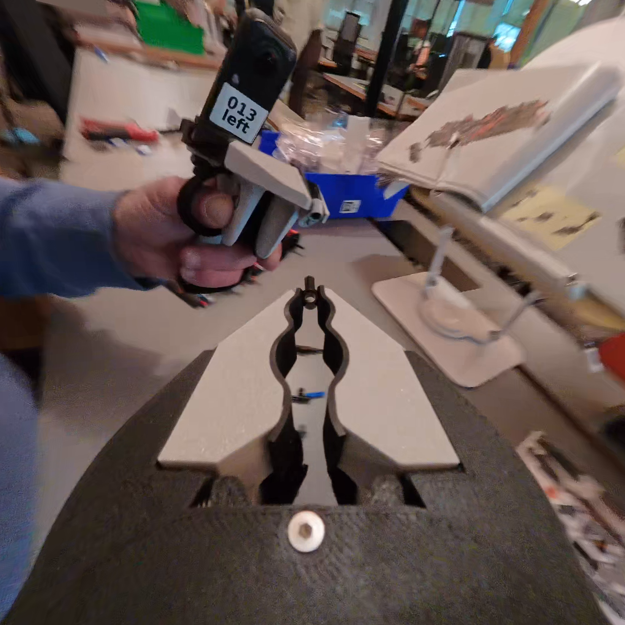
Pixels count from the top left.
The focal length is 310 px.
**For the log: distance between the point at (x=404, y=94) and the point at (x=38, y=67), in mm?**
Roughly 1953 mm.

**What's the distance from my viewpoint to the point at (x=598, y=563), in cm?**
Roughly 29.6 cm from the viewpoint.

